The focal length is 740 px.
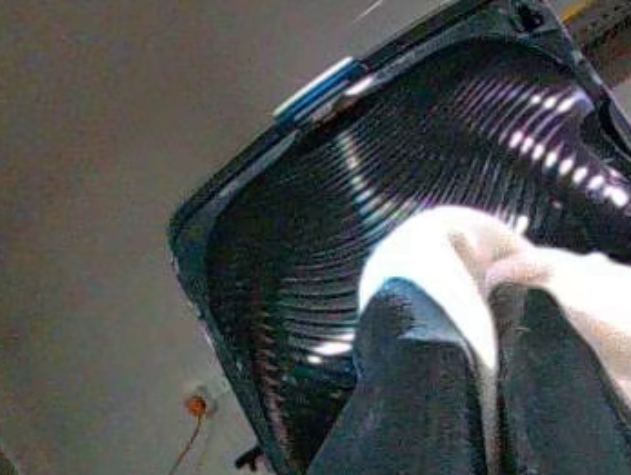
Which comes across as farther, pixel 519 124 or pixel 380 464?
pixel 519 124

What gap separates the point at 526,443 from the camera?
0.209ft

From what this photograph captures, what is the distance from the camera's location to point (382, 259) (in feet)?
0.32

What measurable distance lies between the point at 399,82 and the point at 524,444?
0.71 m

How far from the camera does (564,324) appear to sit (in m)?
0.08

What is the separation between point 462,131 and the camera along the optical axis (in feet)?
2.33

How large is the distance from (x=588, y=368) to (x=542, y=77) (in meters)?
0.67

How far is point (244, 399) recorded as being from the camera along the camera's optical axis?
830mm

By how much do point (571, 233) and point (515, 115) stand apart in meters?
0.13

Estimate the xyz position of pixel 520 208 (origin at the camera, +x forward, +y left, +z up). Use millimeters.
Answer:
(654, -186, 27)

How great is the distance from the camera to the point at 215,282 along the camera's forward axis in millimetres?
859

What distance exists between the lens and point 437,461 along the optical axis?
61 mm

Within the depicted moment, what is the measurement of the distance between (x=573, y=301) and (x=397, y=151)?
650 mm

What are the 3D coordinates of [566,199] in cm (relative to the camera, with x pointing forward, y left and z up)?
(63.5, -22.3, 3.4)

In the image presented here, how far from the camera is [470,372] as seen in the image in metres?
0.07

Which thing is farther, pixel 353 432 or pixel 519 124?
pixel 519 124

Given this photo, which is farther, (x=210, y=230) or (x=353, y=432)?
(x=210, y=230)

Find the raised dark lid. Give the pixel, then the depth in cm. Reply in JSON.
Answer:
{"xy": [448, 193], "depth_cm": 70.2}
